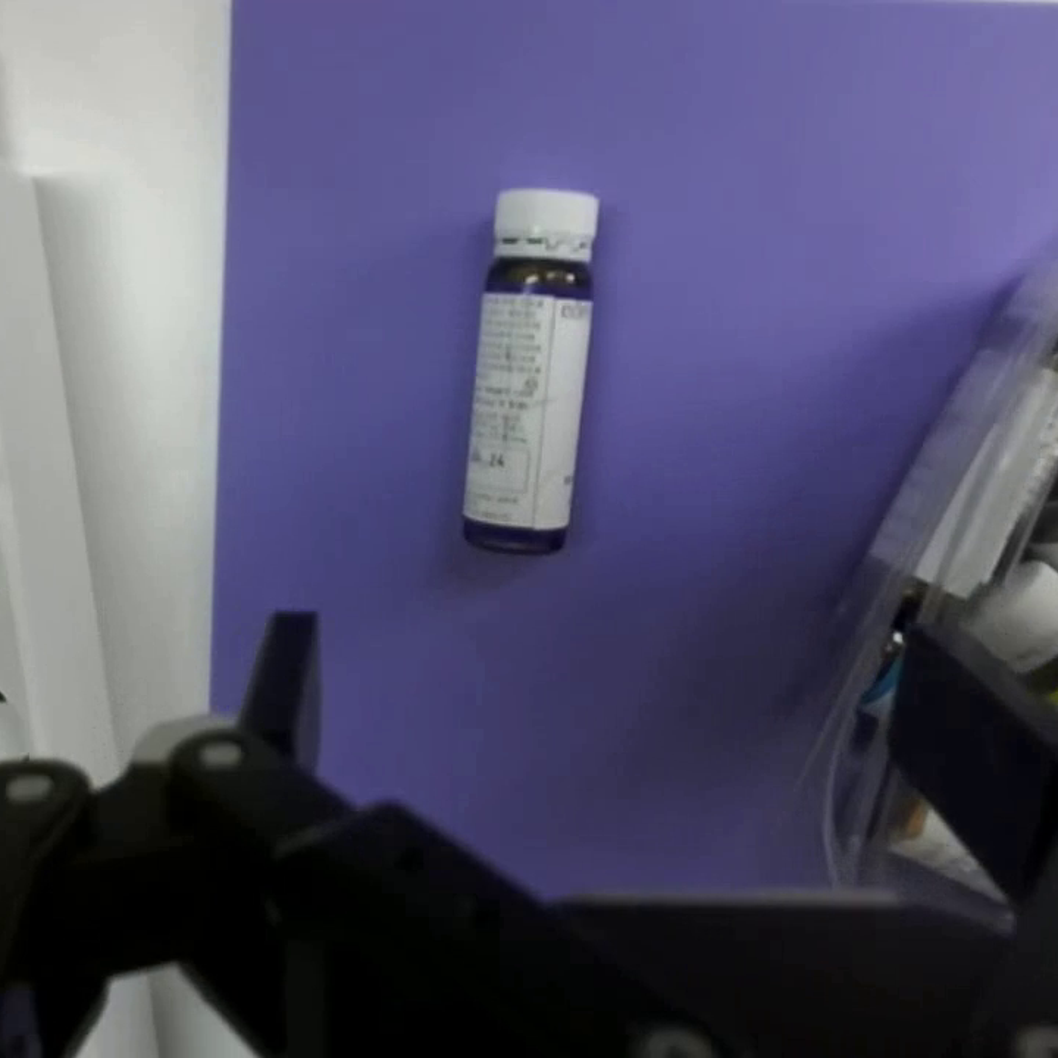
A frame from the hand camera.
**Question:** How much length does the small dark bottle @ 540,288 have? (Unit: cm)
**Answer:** Approx. 7.6 cm.

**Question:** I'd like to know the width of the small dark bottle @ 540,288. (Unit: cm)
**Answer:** Approx. 2.3 cm.

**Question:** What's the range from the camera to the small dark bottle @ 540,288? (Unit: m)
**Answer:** Approx. 0.224 m.

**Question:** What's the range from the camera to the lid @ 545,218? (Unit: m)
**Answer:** Approx. 0.222 m.

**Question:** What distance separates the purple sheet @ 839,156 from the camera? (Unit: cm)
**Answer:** Approx. 23.7 cm.

